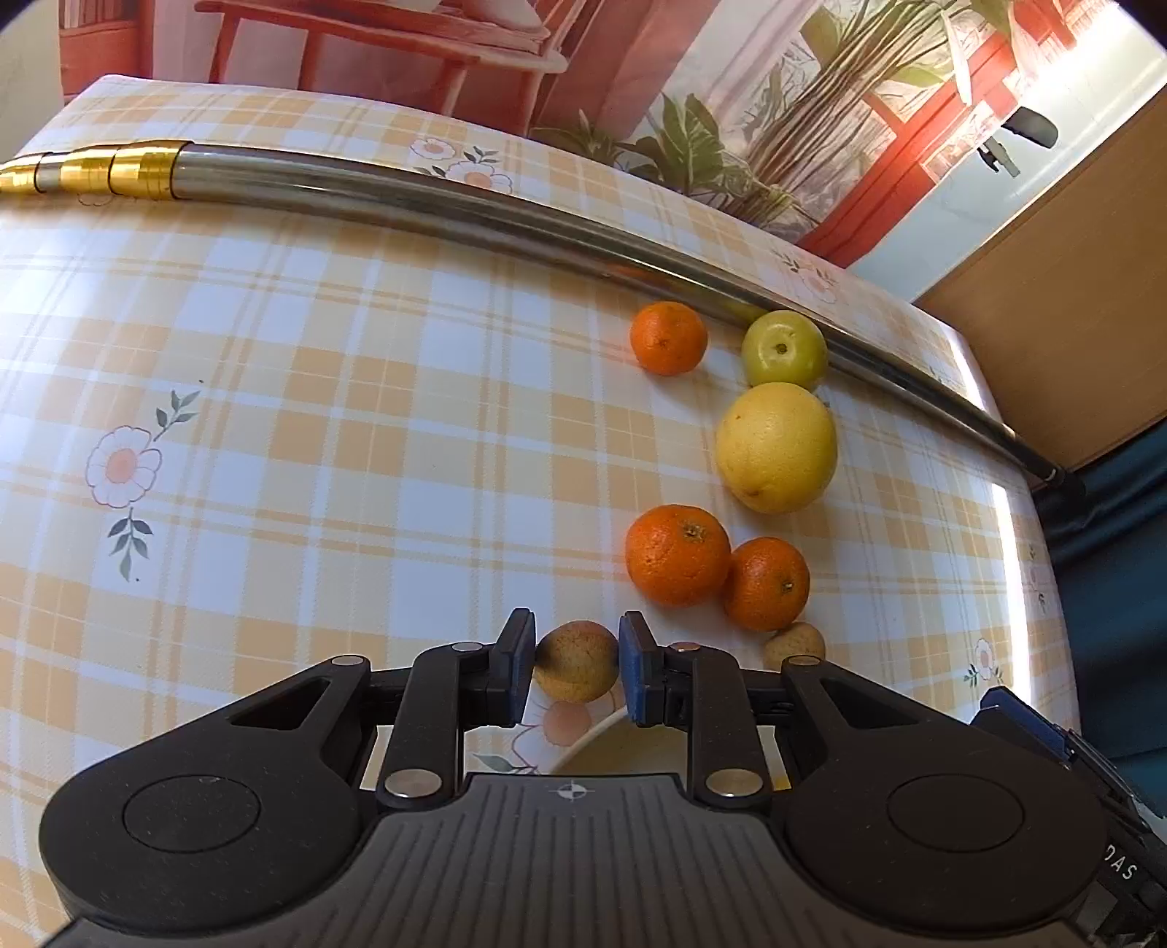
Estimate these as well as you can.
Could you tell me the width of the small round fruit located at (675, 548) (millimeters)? 38 mm
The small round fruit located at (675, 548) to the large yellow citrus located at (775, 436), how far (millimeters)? 65 mm
